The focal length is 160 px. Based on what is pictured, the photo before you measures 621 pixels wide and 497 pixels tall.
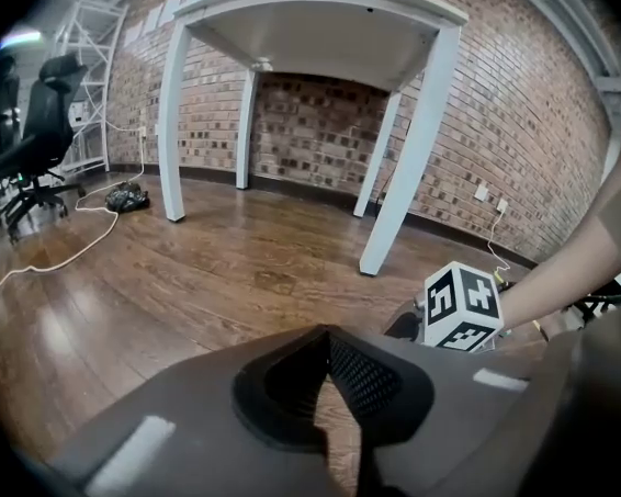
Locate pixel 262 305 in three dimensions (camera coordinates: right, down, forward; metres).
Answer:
(-0.102, 0.122, 0.340)

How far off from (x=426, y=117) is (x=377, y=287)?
44.4 cm

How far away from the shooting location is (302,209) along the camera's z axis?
0.85 meters

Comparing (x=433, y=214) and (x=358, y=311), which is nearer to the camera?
(x=358, y=311)

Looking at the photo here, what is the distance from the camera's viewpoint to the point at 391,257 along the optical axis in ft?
1.96

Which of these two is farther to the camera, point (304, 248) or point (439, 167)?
point (439, 167)

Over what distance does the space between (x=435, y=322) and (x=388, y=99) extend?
101.0 cm

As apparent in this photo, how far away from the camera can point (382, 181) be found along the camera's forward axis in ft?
2.81

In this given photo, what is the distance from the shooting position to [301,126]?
77.8cm

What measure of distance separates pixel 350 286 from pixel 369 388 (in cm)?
37.5

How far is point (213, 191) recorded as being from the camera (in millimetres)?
872

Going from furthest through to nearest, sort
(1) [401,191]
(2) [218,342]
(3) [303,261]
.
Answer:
(3) [303,261] > (1) [401,191] > (2) [218,342]

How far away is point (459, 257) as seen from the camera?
72.5 centimetres

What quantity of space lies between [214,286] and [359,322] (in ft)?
1.10

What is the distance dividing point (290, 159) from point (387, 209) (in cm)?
72.7

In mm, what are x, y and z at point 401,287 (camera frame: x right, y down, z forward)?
(274, 123, 455)

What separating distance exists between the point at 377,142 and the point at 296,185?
20.20 inches

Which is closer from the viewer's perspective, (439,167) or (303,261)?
(303,261)

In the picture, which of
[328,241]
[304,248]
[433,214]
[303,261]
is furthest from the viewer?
[433,214]

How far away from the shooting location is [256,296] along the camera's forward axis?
0.35m

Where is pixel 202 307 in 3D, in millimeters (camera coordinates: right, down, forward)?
(-222, 122, 302)

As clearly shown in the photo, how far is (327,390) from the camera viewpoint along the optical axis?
21.8 centimetres

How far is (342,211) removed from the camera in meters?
0.94
